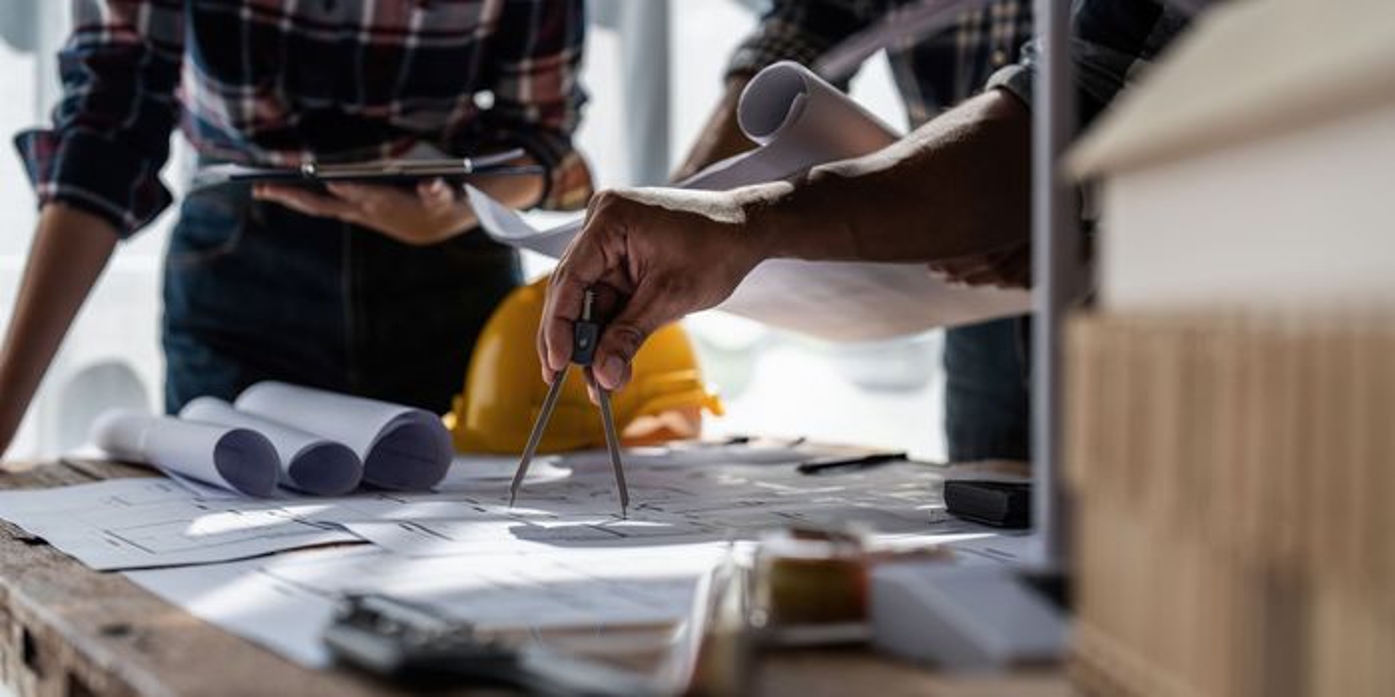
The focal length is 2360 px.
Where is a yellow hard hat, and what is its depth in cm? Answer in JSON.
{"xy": [574, 415], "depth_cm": 203.5}
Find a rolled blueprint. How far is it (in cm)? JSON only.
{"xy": [802, 285], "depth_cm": 188.8}
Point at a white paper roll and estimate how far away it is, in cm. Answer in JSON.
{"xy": [361, 431], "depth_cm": 177.7}
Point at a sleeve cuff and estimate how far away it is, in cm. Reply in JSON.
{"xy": [92, 178], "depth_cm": 211.7}
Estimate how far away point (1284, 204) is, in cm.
107.1
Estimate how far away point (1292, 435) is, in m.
1.056
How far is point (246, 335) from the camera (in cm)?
227.8
